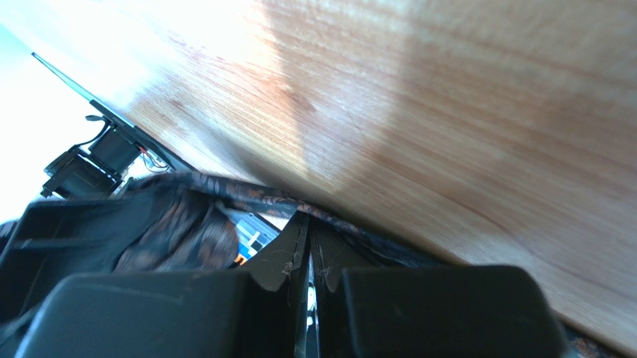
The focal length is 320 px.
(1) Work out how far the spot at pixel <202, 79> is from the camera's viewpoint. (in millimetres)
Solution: 105
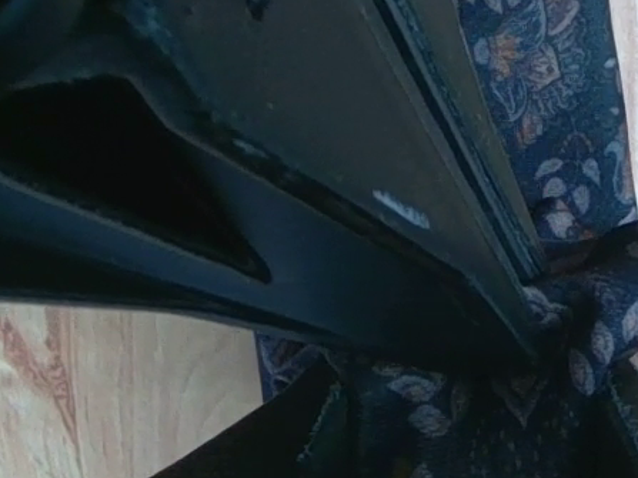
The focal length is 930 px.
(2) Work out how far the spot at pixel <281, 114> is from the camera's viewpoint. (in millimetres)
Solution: 66
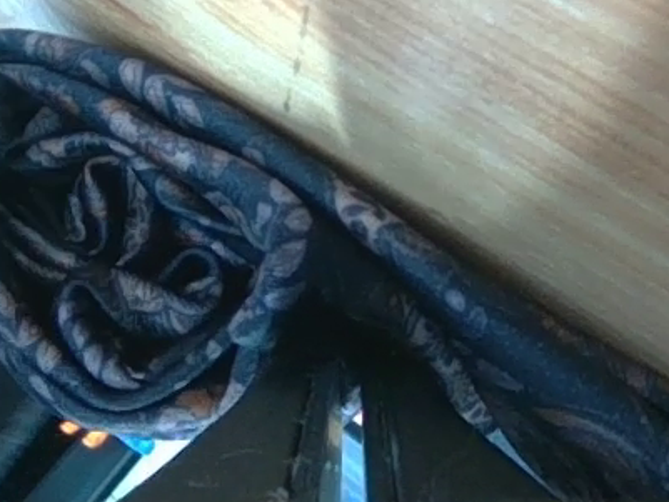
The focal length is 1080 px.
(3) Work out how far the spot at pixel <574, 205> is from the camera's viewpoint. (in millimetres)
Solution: 84
